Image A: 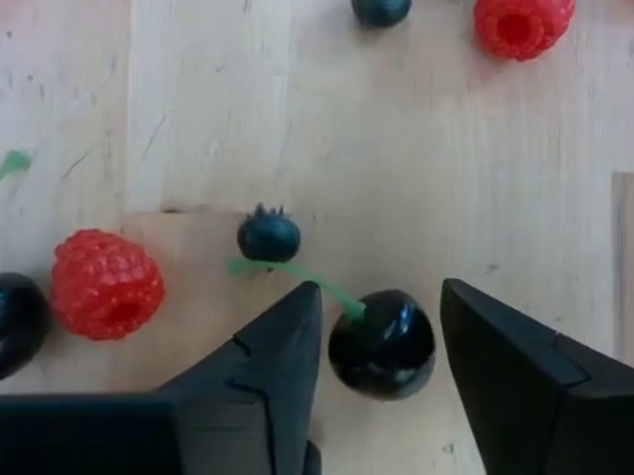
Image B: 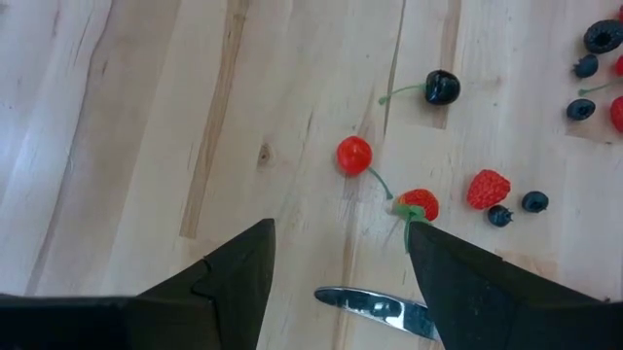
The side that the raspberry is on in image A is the left.
